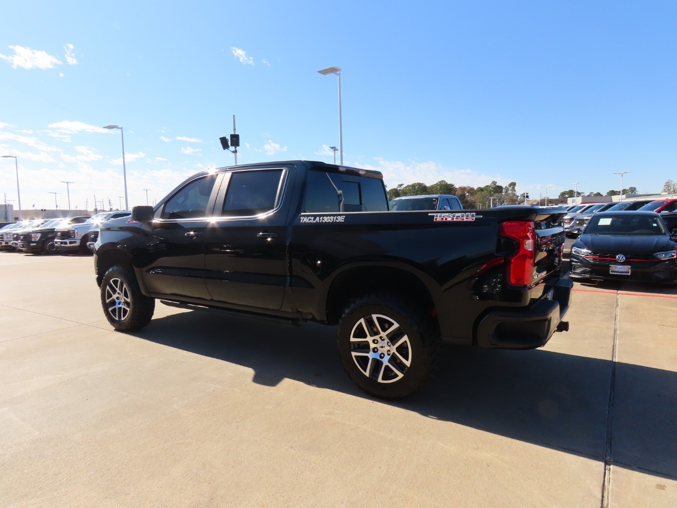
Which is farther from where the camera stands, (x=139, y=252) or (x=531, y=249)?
(x=139, y=252)

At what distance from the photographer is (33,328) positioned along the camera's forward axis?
550cm

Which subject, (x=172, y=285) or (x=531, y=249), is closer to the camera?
(x=531, y=249)

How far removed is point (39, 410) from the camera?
321cm

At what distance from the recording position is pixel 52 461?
255 cm

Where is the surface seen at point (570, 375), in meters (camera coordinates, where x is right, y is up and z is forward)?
(2.06, -1.09, 3.73)

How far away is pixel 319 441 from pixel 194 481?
0.78 meters

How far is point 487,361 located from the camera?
4.18 meters

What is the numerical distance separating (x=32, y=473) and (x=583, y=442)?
3.35 m

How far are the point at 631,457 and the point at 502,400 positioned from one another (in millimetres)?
930

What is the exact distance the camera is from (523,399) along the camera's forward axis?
10.8ft

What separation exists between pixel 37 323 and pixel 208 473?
15.7 ft

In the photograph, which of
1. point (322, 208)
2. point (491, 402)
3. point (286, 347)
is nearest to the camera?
point (491, 402)

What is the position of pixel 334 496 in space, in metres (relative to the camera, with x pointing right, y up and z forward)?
(-0.02, -1.28, 2.21)

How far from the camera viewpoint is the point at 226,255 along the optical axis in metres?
4.10

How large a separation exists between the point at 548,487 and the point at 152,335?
4488mm

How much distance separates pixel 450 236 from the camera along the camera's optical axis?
9.51ft

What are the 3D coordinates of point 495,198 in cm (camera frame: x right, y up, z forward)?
(2736, 964, 7306)

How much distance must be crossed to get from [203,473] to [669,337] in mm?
5065

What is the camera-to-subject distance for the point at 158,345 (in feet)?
15.6

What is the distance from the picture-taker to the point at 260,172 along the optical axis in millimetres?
4117

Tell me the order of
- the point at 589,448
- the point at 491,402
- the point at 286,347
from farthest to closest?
the point at 286,347 > the point at 491,402 > the point at 589,448

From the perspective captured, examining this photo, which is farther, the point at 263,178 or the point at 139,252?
the point at 139,252
